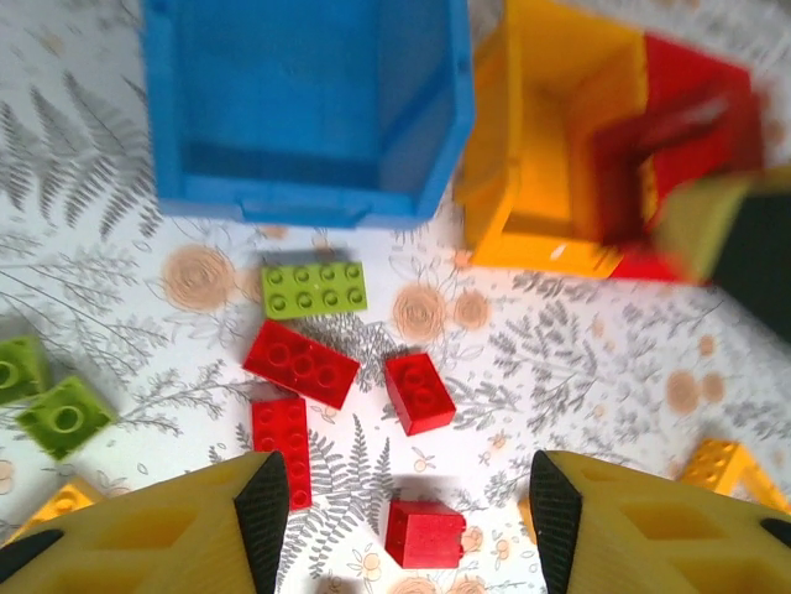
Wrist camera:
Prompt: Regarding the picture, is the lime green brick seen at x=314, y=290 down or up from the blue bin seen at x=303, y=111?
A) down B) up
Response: A) down

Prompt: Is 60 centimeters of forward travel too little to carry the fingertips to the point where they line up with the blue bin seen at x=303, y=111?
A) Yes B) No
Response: B) No

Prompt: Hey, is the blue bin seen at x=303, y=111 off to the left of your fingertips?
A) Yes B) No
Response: A) Yes

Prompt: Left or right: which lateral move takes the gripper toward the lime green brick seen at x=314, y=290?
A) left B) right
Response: A) left

